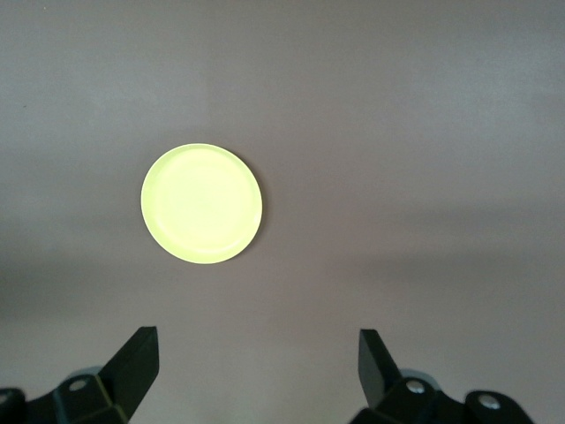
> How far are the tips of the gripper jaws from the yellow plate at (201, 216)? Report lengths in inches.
15.5 in
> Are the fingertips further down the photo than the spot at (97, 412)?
no
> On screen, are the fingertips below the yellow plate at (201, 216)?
yes
